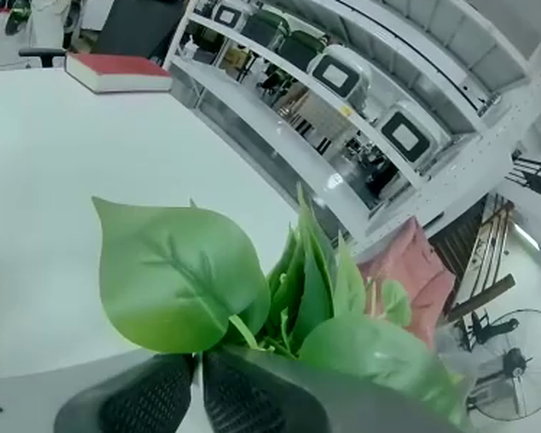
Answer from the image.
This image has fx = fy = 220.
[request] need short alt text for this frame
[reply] Gripper at a leafy green plant by a white table
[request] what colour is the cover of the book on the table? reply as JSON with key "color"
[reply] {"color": "red"}
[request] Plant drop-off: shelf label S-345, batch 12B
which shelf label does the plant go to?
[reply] S-345
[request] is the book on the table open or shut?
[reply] shut
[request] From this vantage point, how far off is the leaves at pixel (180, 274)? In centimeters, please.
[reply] 8.1
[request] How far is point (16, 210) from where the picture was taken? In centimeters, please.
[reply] 13.8
